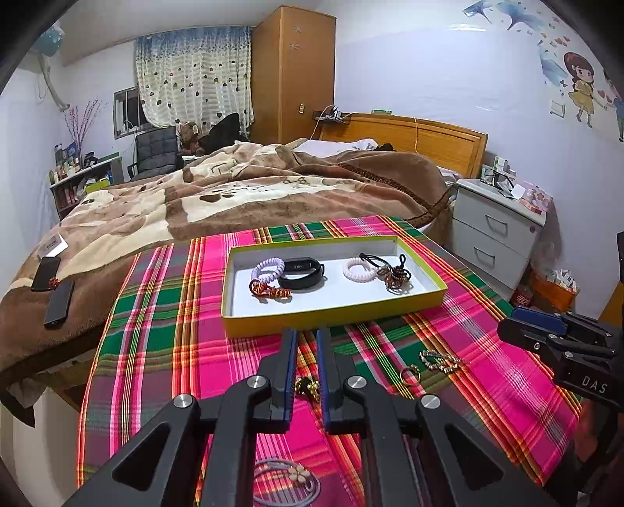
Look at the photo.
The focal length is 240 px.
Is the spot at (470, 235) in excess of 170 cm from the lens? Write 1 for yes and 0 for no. 0
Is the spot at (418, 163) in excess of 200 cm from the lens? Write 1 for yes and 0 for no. 0
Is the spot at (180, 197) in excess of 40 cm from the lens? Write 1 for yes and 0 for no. 1
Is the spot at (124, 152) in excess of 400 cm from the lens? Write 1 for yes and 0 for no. 0
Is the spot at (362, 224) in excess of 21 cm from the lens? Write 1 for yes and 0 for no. 1
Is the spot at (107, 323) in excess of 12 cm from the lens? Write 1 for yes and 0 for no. 1
